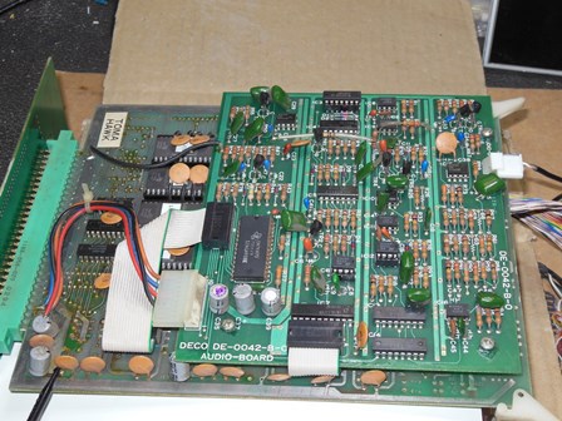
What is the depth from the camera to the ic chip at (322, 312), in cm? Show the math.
Opposite edges: (291, 310), (353, 312)
Real span across the view ~ 2.6 cm
Span in pixels = sqrt((353 - 291)**2 + (312 - 310)**2) = 62 px
Focal length ~ 810 px
Distance = focal length * real span / span in pixels = 810 * 2.6 / 62 = 34.0 cm
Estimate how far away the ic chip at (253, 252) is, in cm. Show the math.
Opposite edges: (256, 215), (249, 282)
Real span across the view ~ 3.1 cm
Span in pixels = sqrt((256 - 249)**2 + (282 - 215)**2) = 67 px
Distance = focal length * real span / span in pixels = 810 * 3.1 / 67 = 37.5 cm
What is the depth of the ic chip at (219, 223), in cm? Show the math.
Opposite edges: (220, 202), (213, 248)
Real span across the view ~ 2.2 cm
Span in pixels = sqrt((220 - 213)**2 + (248 - 202)**2) = 47 px
Distance = focal length * real span / span in pixels = 810 * 2.2 / 47 = 37.9 cm
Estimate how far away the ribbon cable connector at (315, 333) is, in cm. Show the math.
Opposite edges: (287, 333), (342, 335)
Real span across the view ~ 2.3 cm
Span in pixels = sqrt((342 - 287)**2 + (335 - 333)**2) = 55 px
Distance = focal length * real span / span in pixels = 810 * 2.3 / 55 = 33.9 cm
